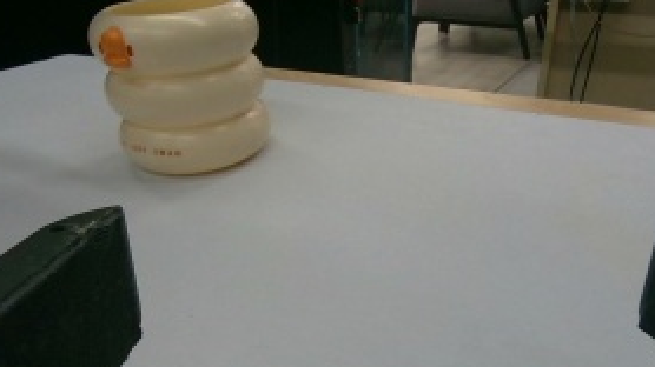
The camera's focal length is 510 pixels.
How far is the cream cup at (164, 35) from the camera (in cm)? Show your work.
Real size: about 9.7 cm
Edge pixels: (90, 40), (257, 29)
Apparent size = sqrt((257 - 90)^2 + (40 - 29)^2) = 167 px
Depth = focal length * real size / apparent size = 510 * 9.7 / 167 = 29.6 cm
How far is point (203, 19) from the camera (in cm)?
29.3
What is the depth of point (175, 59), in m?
0.29
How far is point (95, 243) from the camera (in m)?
0.08
